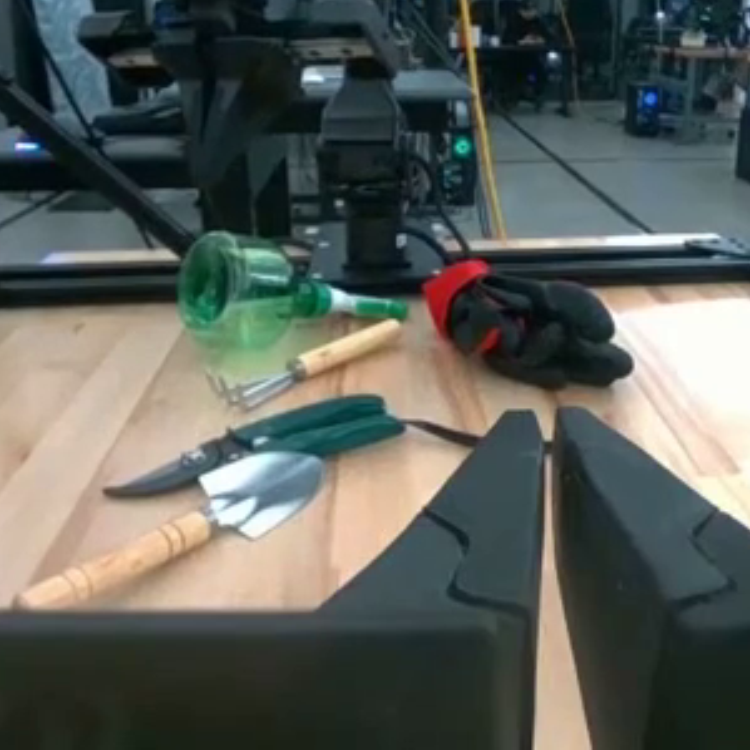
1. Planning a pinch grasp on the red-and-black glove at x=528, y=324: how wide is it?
approximately 7.4 centimetres
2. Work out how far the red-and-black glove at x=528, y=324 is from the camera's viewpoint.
approximately 58.1 centimetres
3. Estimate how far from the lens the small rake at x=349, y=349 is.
approximately 60.2 centimetres
